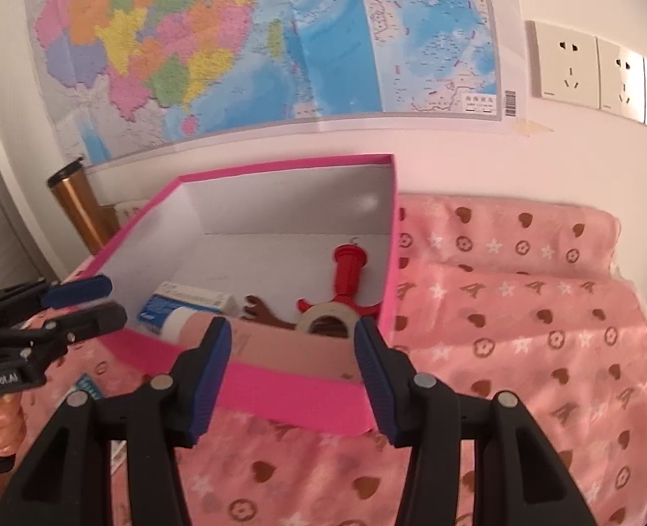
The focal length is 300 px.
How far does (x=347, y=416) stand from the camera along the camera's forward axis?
0.159 metres

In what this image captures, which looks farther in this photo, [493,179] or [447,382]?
[493,179]

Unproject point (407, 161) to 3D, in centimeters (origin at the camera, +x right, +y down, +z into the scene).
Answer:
(9.8, -11.5, 31.9)

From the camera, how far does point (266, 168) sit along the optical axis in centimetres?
33.3

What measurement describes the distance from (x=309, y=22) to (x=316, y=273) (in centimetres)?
28.0

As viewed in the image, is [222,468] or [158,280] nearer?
[222,468]

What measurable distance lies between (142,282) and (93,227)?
0.253 meters

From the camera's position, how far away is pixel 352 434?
0.629ft

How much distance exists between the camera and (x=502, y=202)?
0.289m

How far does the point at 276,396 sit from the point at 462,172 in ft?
0.970

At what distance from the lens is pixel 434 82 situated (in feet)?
0.813

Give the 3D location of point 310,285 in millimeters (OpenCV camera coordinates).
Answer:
(-14, 24, 318)

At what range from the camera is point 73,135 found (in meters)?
0.455

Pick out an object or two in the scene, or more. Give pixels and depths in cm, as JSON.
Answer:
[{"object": "copper tumbler", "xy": [77, 208], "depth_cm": 39.2}, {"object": "map", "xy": [255, 39], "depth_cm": 26.3}, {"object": "pink patterned cloth", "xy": [521, 314], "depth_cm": 24.3}]

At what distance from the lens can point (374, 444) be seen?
0.617ft

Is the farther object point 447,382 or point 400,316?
point 400,316

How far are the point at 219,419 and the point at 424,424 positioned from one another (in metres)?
0.214

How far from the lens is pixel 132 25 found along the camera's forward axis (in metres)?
0.264
